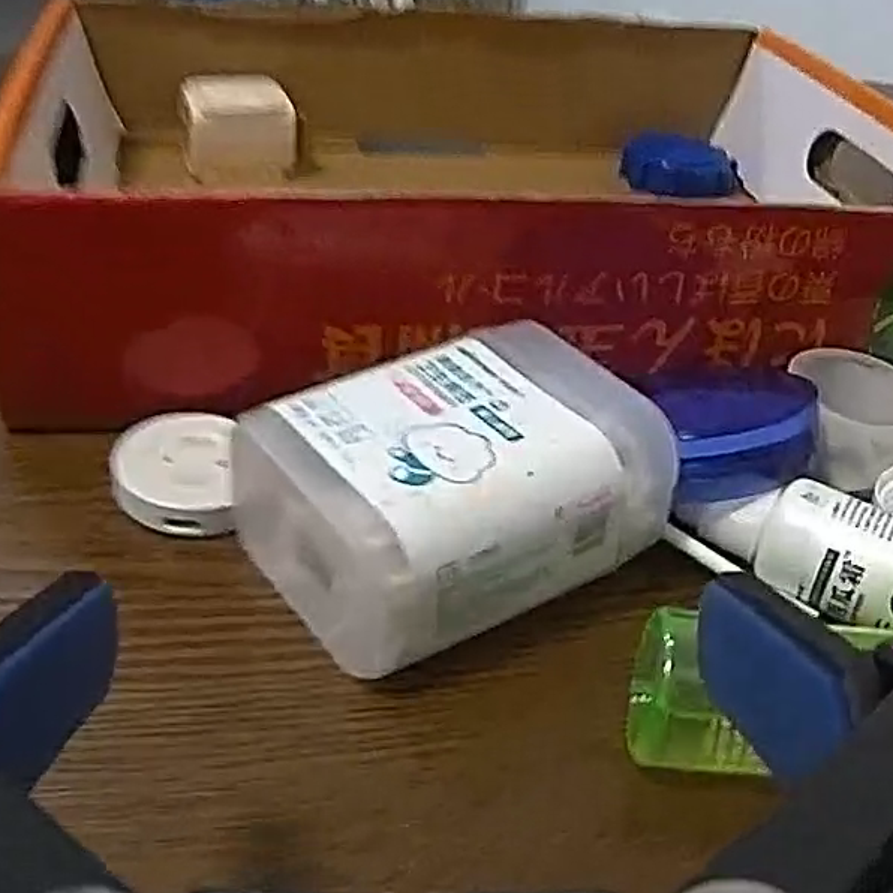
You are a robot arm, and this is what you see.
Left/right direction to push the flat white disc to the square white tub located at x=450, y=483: right.
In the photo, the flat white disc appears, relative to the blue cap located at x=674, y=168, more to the left.
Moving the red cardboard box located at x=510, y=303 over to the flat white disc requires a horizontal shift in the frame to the left.
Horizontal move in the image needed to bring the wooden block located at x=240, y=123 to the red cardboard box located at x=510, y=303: right.
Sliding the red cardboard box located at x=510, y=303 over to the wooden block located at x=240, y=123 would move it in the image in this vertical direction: up.
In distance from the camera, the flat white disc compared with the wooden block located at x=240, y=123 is closer.
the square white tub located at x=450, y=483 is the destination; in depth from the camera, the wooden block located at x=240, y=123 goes closer
